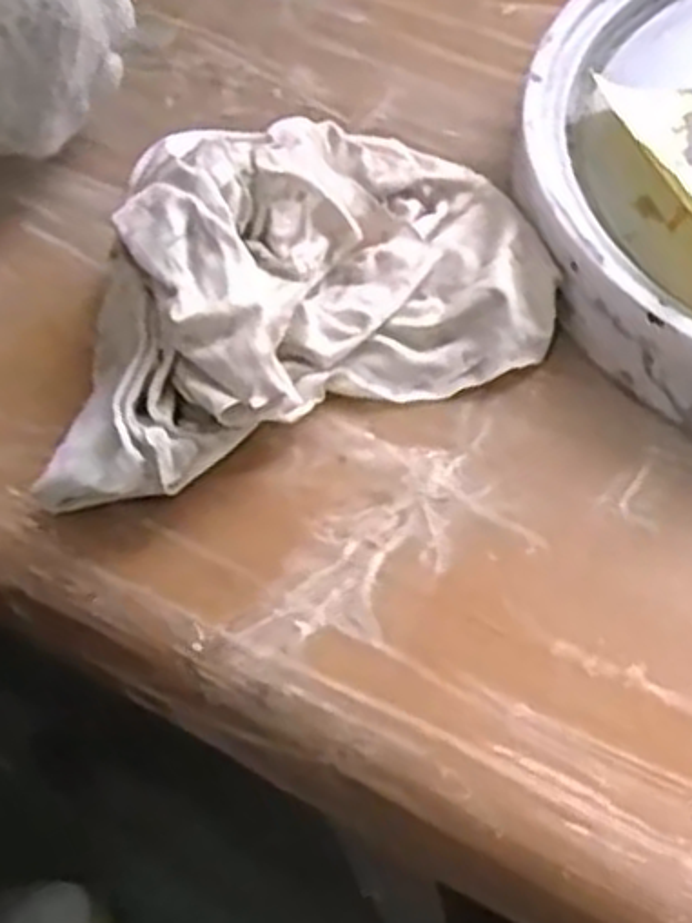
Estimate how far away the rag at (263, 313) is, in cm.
41.0
